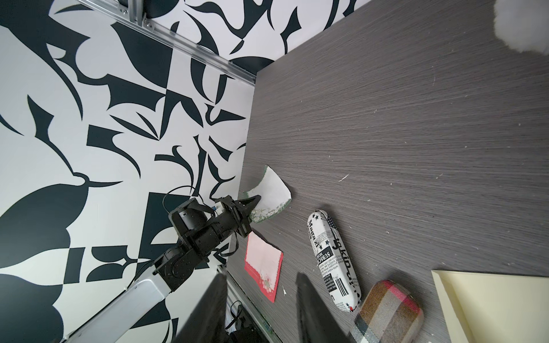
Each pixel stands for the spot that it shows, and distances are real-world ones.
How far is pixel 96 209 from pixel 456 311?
0.793m

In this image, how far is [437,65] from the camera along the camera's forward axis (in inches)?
10.90

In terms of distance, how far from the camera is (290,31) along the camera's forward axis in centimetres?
52.7

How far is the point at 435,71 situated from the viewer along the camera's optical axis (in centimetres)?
27.8

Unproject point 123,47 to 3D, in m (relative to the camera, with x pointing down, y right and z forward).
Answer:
(-0.352, -0.419, 0.573)

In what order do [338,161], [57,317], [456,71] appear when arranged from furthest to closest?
[57,317], [338,161], [456,71]

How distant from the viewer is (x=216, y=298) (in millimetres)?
75

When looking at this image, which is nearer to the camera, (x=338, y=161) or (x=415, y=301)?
(x=415, y=301)

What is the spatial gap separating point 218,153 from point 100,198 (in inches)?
15.26

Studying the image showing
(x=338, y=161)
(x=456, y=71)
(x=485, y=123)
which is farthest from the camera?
(x=338, y=161)

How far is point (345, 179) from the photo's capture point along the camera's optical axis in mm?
372

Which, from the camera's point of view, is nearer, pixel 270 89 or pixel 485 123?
pixel 485 123

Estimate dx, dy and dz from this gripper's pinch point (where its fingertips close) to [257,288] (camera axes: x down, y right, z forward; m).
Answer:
(0.260, -0.020, 0.459)

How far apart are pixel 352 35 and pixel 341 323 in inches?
19.51

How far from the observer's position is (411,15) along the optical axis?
12.45 inches

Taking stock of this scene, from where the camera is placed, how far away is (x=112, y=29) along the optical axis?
55.6 cm

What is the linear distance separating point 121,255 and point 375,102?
786 millimetres

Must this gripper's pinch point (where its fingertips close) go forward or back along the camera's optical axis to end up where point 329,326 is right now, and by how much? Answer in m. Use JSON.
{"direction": "back", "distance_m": 0.027}

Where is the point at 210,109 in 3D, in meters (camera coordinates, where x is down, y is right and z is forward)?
(-0.225, -0.205, 0.727)

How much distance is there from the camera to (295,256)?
1.474ft

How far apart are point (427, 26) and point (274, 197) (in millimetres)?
410

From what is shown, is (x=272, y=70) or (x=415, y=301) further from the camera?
(x=272, y=70)

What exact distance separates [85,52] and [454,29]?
0.811 m

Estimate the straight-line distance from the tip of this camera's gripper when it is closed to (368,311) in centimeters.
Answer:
27.0

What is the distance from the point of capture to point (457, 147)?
0.808 feet

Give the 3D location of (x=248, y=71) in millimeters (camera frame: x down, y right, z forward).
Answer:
(-375, -61, 755)

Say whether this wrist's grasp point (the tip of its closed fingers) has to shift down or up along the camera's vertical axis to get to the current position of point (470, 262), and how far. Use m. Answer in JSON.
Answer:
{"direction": "down", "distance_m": 0.047}
